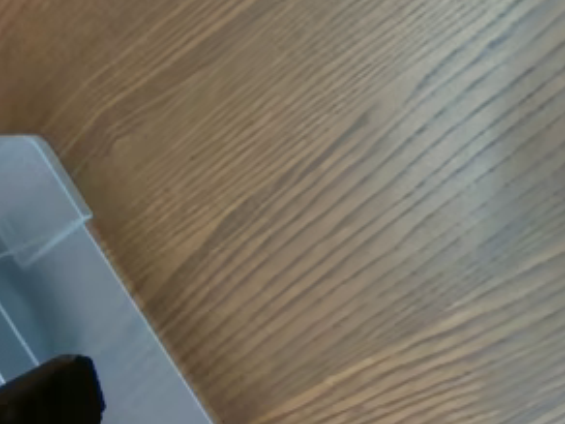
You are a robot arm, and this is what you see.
I need to know which is nearer the camera, point 275,72 or point 509,132. Point 509,132
Distance of point 513,279 from the lens? Roughly 13.2in
How far back from the lens is point 471,353? Roughly 14.0in
Report the depth value at point 244,190. Roughly 15.5in
